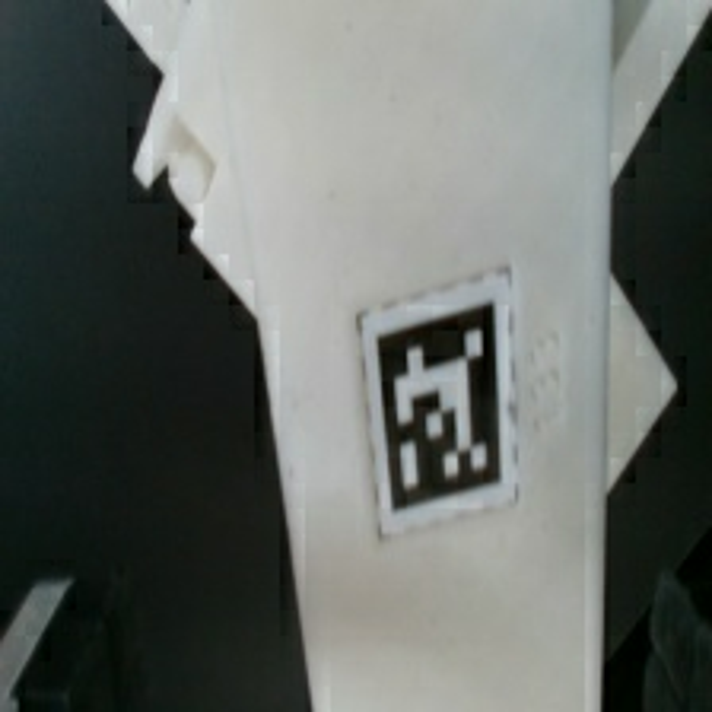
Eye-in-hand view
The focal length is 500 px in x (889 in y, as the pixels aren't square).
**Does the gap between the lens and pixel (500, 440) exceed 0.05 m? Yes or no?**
Yes.

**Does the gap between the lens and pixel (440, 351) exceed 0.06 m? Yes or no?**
Yes.

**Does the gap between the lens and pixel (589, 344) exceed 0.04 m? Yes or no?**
Yes.

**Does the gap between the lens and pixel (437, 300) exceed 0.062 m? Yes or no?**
Yes.

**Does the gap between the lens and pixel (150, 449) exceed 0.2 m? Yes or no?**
Yes.

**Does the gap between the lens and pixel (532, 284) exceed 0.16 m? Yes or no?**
No.

